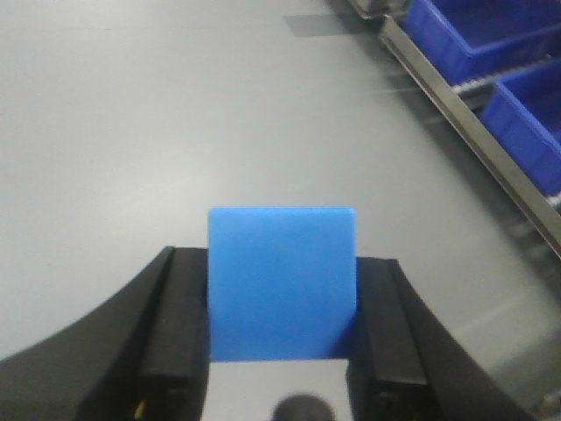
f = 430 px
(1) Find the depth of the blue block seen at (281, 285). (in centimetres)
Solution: 10.4 cm
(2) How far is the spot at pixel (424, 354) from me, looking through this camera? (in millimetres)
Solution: 84 mm
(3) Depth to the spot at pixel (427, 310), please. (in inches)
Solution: 3.9 in
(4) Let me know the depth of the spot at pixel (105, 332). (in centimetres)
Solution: 7.8 cm
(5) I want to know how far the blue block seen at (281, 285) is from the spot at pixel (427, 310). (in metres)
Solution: 0.034 m
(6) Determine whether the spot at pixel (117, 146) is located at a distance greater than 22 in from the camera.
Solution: yes
